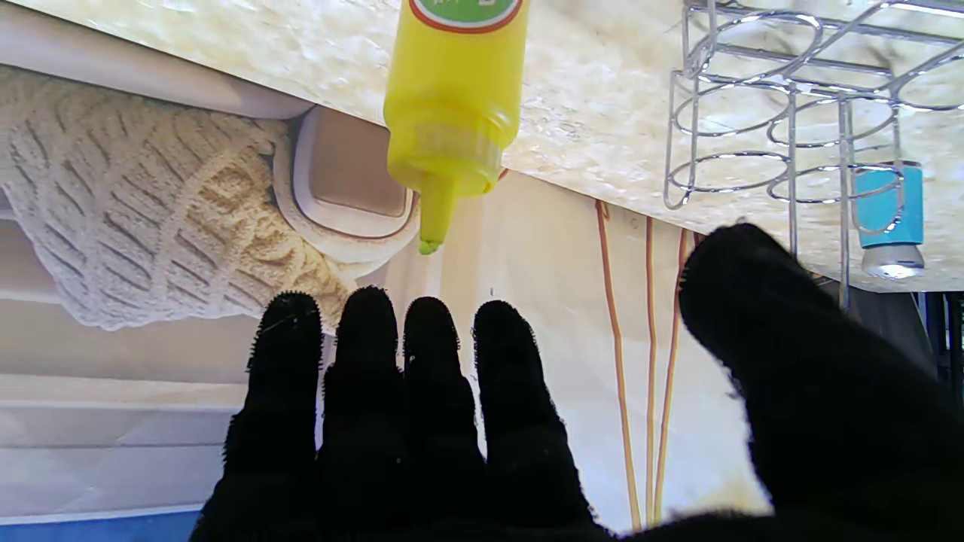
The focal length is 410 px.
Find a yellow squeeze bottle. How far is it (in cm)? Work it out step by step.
Pixel: (452, 98)
Endpoints: (384, 119), (517, 131)
Apparent span = sqrt((517 - 384)^2 + (131 - 119)^2) = 134 px
True span ≈ 4.4 cm
Depth = focal length * true span / apparent span = 410 * 4.4 / 134 = 13.5 cm
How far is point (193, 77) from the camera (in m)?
0.32
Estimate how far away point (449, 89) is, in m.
0.12
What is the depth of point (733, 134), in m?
0.33
